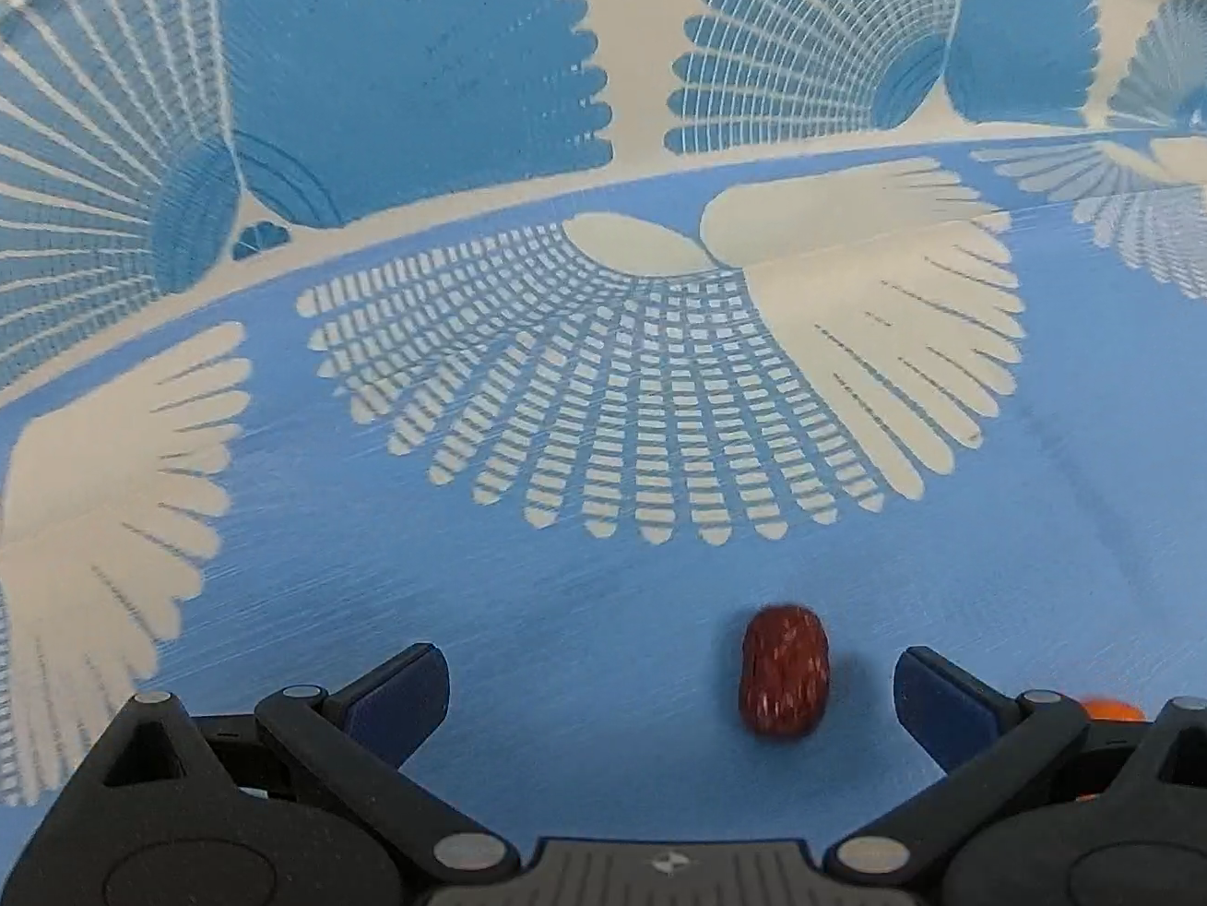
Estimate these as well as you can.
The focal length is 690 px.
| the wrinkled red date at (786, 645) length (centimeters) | 3.0 |
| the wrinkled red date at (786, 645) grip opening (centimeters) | 2.0 |
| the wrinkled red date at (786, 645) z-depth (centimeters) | 14.9 |
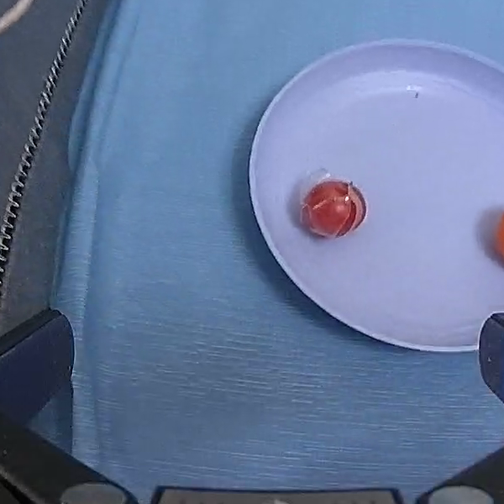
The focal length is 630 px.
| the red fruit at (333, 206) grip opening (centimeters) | 3.3 |
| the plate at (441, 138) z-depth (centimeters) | 36.3 |
